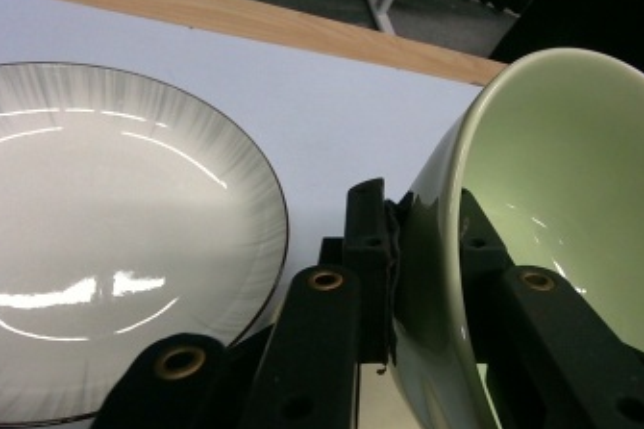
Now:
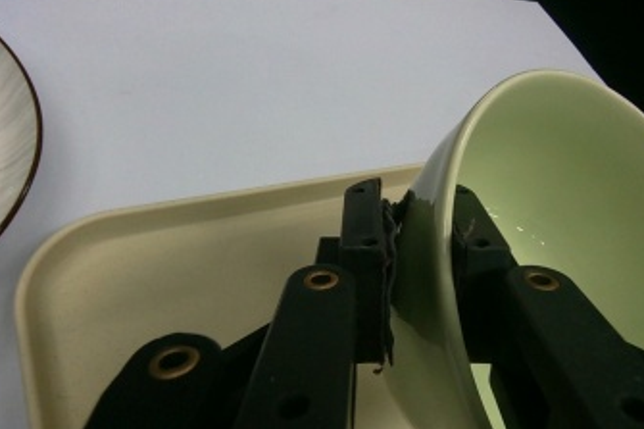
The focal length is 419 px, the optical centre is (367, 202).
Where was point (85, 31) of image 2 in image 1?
[286, 135]
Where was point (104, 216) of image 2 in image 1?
hidden
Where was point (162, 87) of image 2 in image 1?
[335, 181]
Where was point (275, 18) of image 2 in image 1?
[408, 126]
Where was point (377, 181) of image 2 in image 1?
on the gripper
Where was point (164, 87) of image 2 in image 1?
[337, 181]
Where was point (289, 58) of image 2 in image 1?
[419, 161]
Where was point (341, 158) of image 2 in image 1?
hidden
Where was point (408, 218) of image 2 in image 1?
on the gripper
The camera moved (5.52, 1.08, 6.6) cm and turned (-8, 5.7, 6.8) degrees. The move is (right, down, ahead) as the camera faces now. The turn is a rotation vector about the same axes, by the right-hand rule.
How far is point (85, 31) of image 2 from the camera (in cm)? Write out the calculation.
In image 1: (286, 135)
Lens distortion: small
With the camera's turn undone = (286, 135) rotated by (8, -5.7, -6.8) degrees = (227, 84)
Parallax in x = 227 - 85 = 142 px
Pixels from centre = 227 - 367 = -140 px
Depth = (focal length * move right - pixels from centre * move ahead) / parallax = (419 * 5.52 - (-140) * 6.6) / 142 = (2312.88 - (-924)) / 142 = 3236.88 / 142 = 22.8 cm
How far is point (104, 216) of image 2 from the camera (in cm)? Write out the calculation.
In image 1: hidden, so can't triangulate
Depth by eye ~ 16.4 cm
